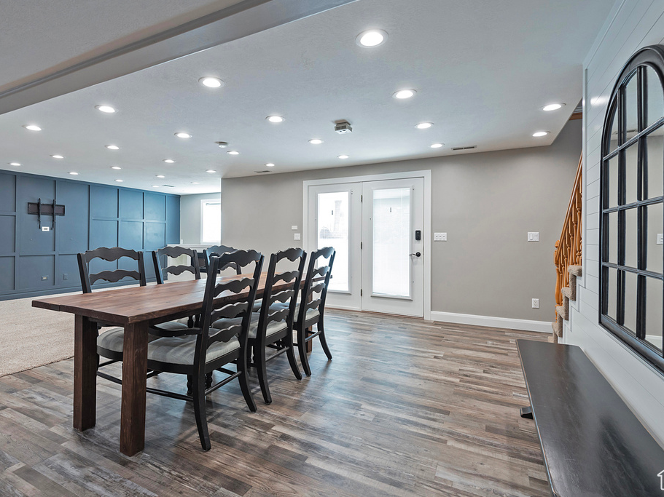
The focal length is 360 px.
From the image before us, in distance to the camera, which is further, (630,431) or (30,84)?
(30,84)

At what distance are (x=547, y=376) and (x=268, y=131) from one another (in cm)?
312

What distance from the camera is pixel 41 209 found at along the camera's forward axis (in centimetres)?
640

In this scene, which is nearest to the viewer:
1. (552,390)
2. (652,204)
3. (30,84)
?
(652,204)

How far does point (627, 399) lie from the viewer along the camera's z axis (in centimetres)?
150

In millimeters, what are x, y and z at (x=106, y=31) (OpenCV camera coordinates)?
(-1114, -1073, 1703)

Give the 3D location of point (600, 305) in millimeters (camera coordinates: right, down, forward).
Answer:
(1327, 284, 1821)

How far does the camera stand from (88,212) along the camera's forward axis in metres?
7.16

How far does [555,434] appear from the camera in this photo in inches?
48.8

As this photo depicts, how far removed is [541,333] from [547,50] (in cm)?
331

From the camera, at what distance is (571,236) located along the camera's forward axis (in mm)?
2729

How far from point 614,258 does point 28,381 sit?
12.5 feet

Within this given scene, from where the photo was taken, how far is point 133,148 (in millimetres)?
4312

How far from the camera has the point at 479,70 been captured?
93.0 inches

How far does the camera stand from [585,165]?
2.22m

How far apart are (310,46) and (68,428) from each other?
2.57 m

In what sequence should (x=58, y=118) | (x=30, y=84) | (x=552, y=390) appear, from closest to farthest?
(x=552, y=390) < (x=30, y=84) < (x=58, y=118)

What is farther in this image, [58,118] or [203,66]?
[58,118]

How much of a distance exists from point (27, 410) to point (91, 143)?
3105 mm

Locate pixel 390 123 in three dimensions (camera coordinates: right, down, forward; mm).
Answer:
(549, -1196, 3411)

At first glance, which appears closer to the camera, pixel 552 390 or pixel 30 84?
pixel 552 390

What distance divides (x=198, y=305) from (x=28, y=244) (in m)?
6.48

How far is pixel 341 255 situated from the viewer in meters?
5.51
